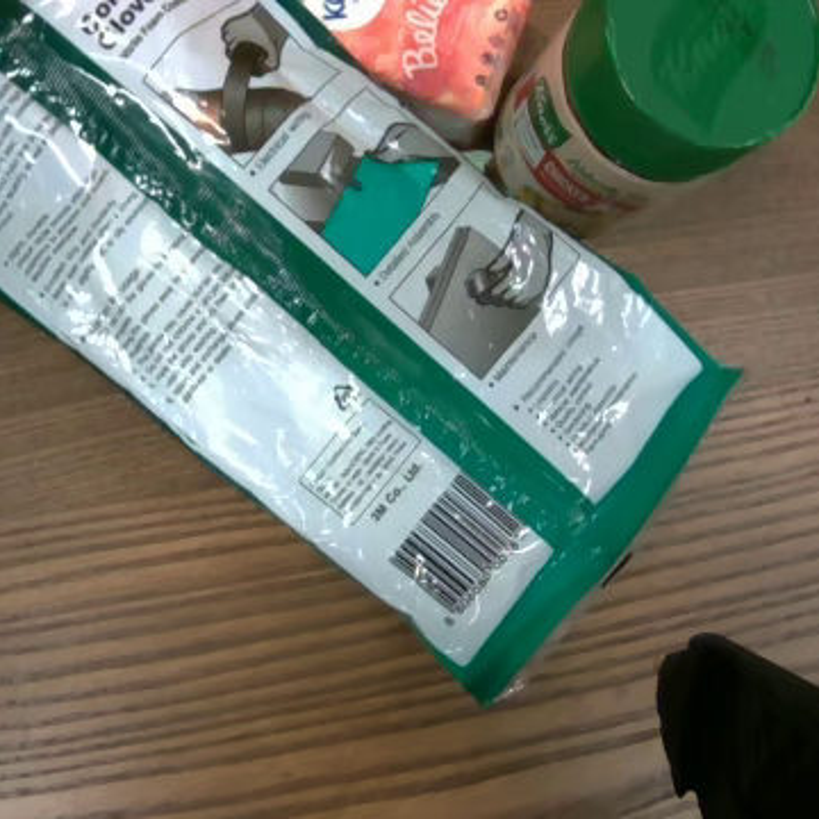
(1) How far away from the fingertips is the green packet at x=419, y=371 in cm?
Solution: 13.9cm.
(2) how much do we shift the wrist sideways to center the fingers on the black barcode
Report lengths in cm.
Solution: 4.0cm to the right.
(3) How far away along the pointing direction is the black barcode from the gripper fingertips in cm?
Solution: 11.8cm.
